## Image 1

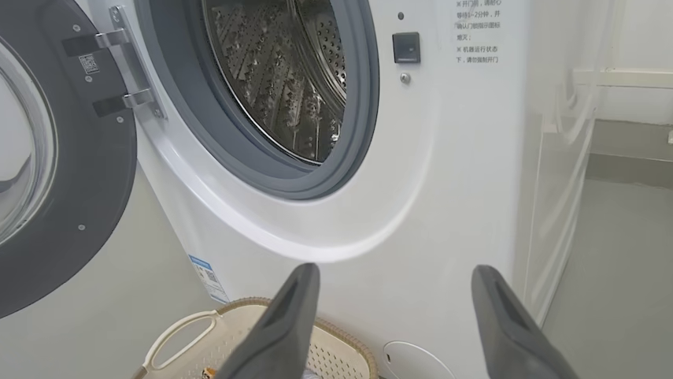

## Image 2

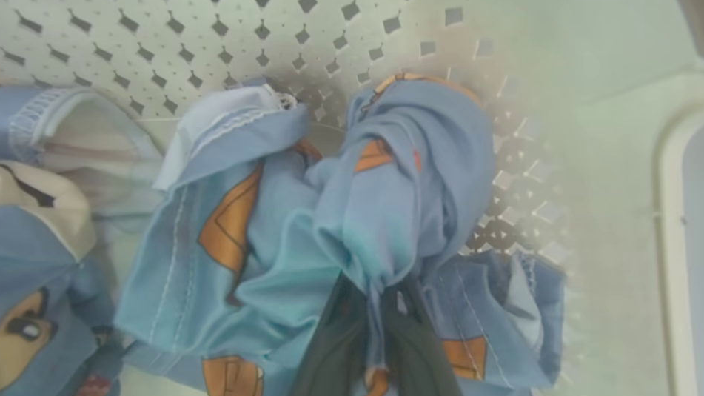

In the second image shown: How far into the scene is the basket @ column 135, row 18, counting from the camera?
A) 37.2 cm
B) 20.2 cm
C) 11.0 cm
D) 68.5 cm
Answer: C
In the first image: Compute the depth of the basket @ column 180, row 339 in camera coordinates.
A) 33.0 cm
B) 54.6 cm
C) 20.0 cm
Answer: B
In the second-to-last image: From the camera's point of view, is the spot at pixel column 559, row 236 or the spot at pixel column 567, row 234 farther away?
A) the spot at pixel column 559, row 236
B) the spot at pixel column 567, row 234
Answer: B
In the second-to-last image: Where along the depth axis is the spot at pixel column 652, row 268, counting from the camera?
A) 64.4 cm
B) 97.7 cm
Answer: A
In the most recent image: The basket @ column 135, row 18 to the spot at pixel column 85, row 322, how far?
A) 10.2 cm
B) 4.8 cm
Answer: A
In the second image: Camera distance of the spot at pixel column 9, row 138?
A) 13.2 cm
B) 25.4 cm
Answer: A
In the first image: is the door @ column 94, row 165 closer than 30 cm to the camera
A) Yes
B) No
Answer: B
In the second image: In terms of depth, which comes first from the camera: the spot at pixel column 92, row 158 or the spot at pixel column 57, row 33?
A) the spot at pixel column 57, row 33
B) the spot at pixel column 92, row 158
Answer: A
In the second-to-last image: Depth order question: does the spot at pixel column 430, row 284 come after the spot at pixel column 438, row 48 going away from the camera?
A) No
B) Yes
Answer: B
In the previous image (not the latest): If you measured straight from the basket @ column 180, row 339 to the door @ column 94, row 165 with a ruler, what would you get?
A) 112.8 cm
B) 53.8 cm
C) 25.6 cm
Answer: C
